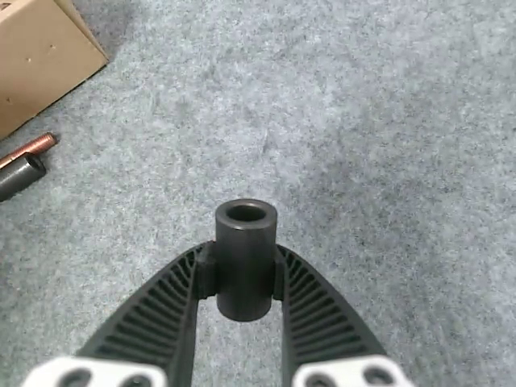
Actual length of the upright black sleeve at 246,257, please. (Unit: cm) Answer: 4.2 cm
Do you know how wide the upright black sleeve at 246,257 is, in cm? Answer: 2.0 cm
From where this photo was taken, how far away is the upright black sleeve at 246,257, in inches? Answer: 4.4 in
